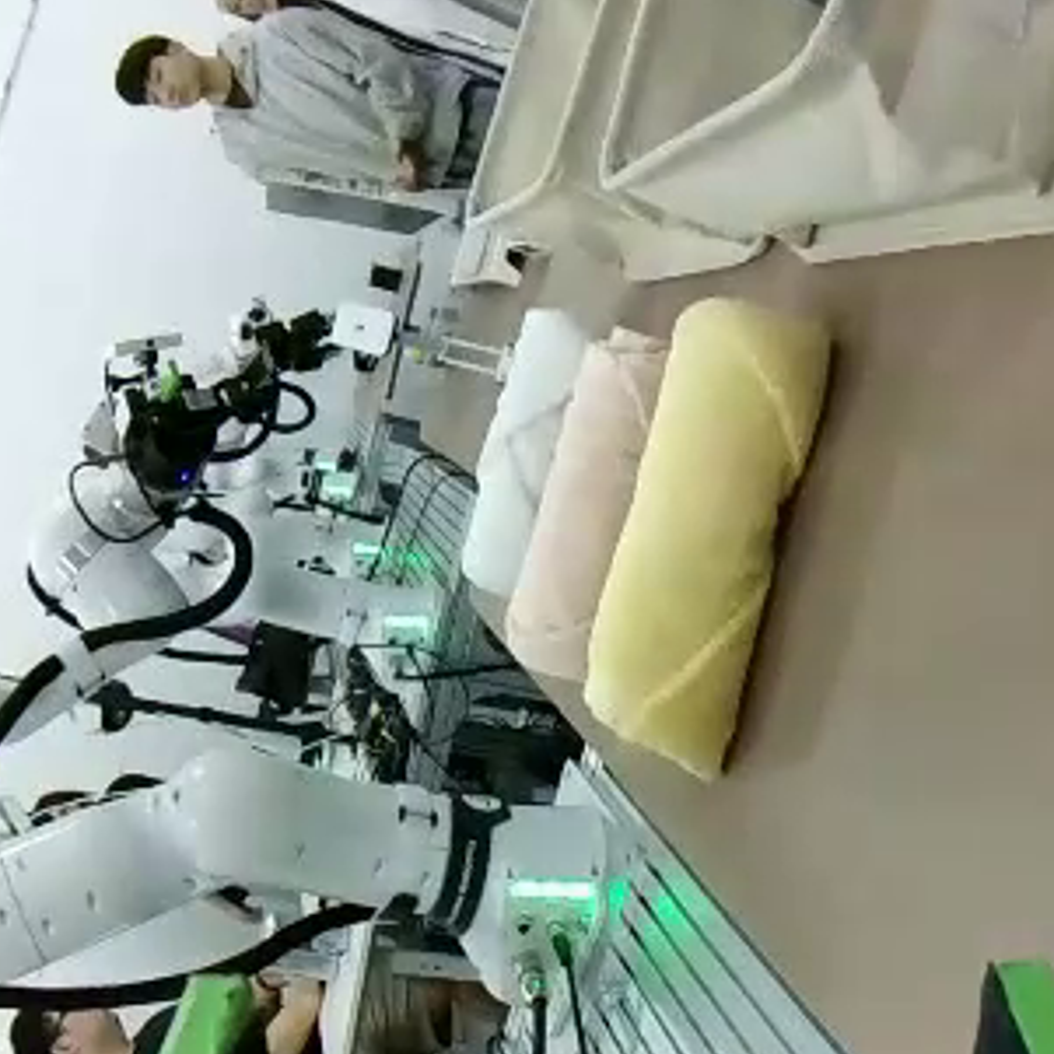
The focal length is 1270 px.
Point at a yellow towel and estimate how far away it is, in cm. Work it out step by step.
Location: (740, 397)
Edges: (646, 747), (763, 310)
Span in pixels = sqrt((763 - 646)^2 + (747 - 310)^2) = 452 px
Actual span: about 21.1 cm
Distance from the camera = focal length * actual span / span in pixels = 1270 * 21.1 / 452 = 59.3 cm
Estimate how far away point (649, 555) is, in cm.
59.5
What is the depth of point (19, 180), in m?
4.324
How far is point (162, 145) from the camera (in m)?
4.530
